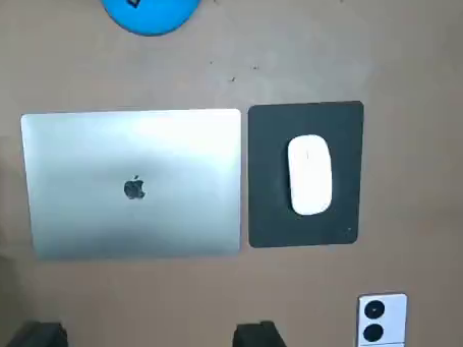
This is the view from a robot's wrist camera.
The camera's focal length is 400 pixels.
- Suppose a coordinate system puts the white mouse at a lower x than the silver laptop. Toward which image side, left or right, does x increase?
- Left.
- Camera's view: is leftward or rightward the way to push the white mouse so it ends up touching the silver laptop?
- Leftward.
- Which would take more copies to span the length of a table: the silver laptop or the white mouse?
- The white mouse.
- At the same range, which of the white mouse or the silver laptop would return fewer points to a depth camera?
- The white mouse.
